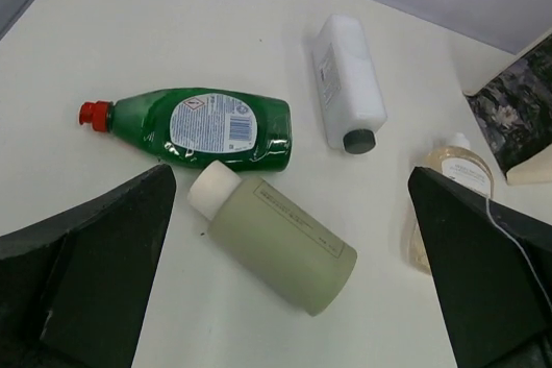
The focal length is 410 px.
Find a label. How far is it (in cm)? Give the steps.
Location: (211, 122)
Edges: (170, 123), (255, 123)
Size in the image = 255 - 170 = 85 px
Physical size ≈ 8.3 cm
Depth = focal length · physical size / size in the image = 410 · 8.3 / 85 = 40.0 cm
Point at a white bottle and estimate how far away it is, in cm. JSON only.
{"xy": [348, 90], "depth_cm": 45.5}
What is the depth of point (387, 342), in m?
0.385
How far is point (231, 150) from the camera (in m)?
0.396
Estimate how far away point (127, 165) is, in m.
0.395
